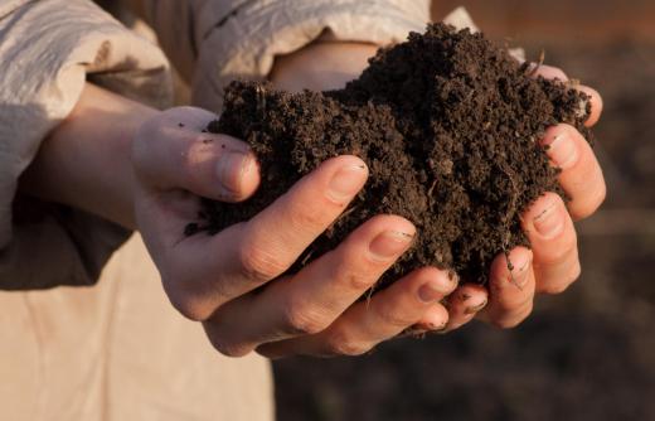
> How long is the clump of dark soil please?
At full length, the clump of dark soil measures close to 140 mm.
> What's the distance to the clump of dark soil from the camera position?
The camera's distance to the clump of dark soil comes out to 540 mm.
